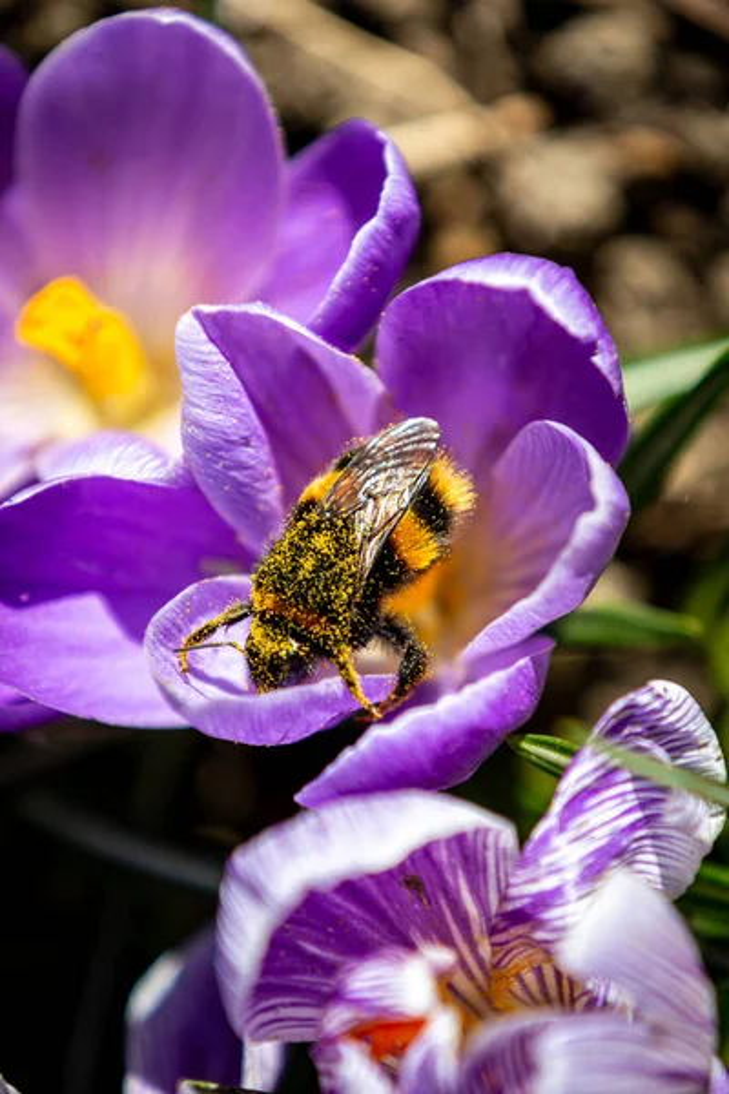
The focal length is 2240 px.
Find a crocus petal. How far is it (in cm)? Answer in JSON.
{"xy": [152, 166], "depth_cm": 19.5}
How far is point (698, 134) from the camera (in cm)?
24.0
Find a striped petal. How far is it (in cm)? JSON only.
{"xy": [354, 903], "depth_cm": 14.5}
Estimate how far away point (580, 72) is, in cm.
24.3
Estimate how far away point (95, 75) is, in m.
0.189
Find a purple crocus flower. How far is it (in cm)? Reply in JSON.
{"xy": [503, 557], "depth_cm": 17.4}
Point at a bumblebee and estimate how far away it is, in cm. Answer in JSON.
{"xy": [350, 564], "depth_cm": 15.2}
